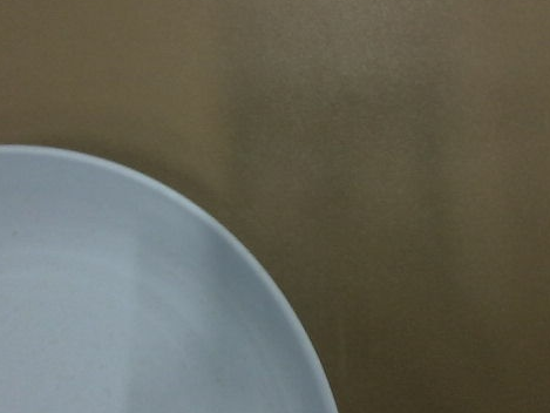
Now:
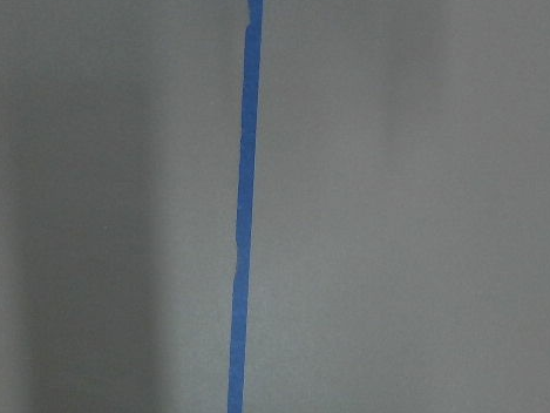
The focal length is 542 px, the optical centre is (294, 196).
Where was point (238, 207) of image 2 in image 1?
out of view
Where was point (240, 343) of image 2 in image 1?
out of view
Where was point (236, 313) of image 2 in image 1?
out of view
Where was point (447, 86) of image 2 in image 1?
out of view
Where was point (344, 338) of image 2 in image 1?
out of view
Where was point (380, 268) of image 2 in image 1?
out of view
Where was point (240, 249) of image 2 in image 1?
out of view
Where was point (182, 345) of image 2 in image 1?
out of view
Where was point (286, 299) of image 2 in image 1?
out of view
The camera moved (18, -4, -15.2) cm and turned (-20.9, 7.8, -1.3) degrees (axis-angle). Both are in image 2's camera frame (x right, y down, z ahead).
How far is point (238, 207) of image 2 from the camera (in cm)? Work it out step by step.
In image 1: out of view, so can't triangulate
Depth ~ 34.7 cm
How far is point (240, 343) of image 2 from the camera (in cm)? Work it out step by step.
In image 1: out of view, so can't triangulate
Depth ~ 35.9 cm
